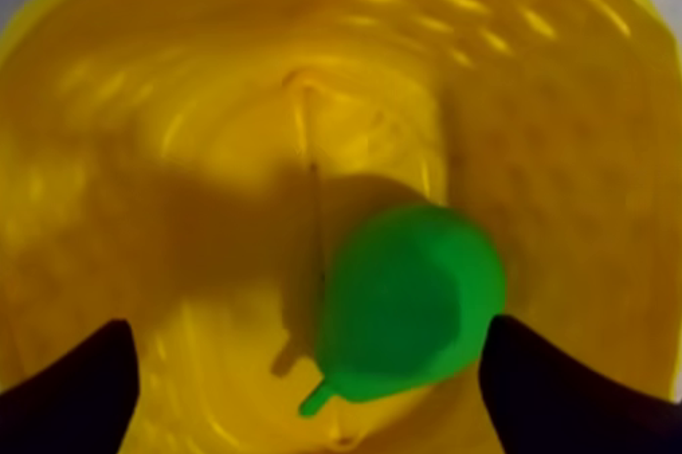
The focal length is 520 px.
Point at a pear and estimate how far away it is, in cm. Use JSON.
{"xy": [410, 301], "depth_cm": 18.2}
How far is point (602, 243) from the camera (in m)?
0.153
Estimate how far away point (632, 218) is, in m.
0.139
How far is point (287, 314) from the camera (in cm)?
21.7
